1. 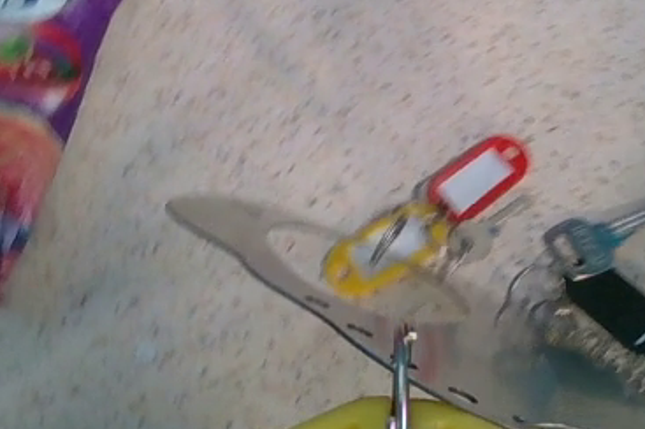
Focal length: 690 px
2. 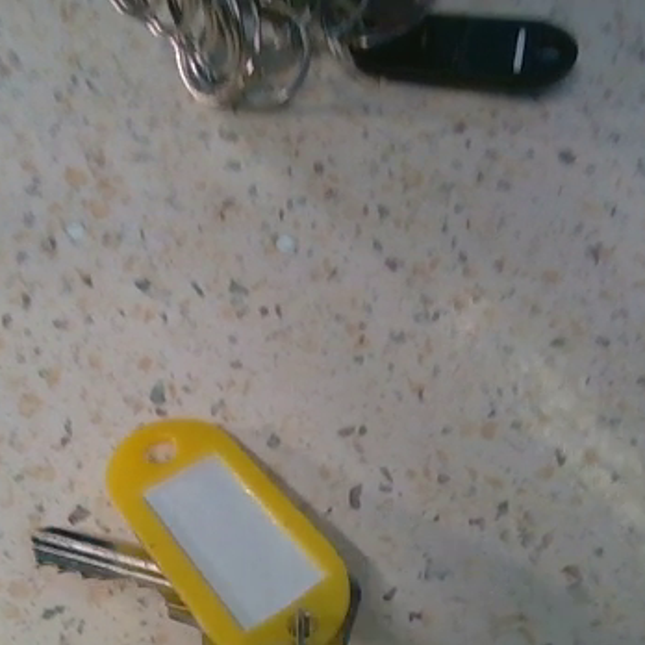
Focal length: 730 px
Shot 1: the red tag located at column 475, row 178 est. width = 1 inch.
